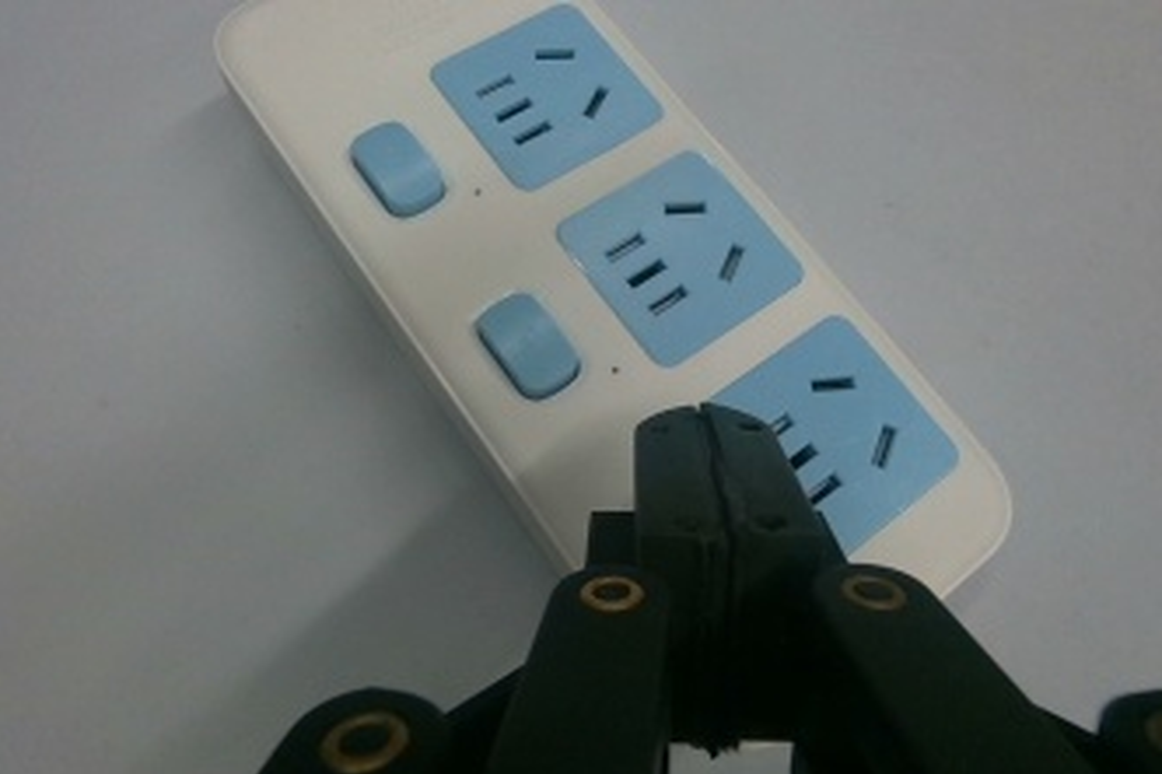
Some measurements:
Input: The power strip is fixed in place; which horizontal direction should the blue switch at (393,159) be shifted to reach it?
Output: right
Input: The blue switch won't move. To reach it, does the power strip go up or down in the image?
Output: up
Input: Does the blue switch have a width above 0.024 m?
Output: nope
